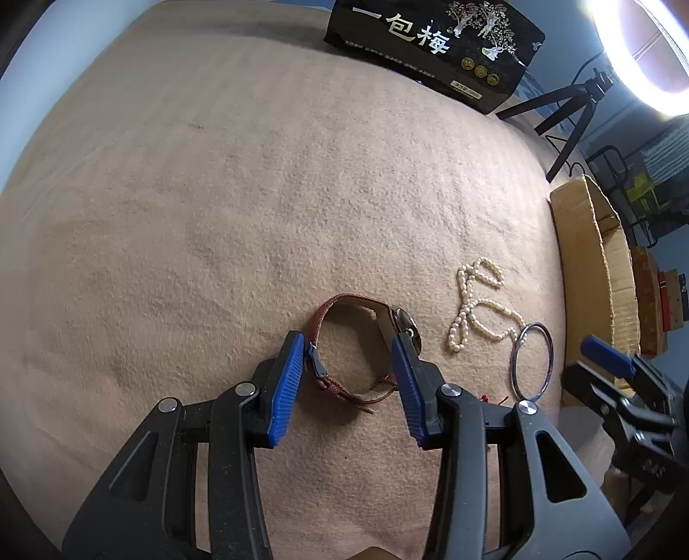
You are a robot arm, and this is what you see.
Operator: What's the z-distance of the spot at (526, 267) from the camera?
Robot: approx. 0.202 metres
Operator: How far back from the lens is the spot at (160, 157)?
Robot: approx. 0.134 metres
Operator: What's the distance from my viewpoint to the spot at (334, 345)?
Robot: approx. 0.137 metres
Operator: Assess if the spot at (388, 483) is at a larger distance from the camera than the spot at (345, 157).
Robot: no
Operator: Next, the distance between the spot at (334, 345) and the spot at (388, 483).
Robot: approx. 0.096 metres
Operator: Determine whether the spot at (264, 99) or the spot at (287, 405) is closer to the camera.
Robot: the spot at (287, 405)
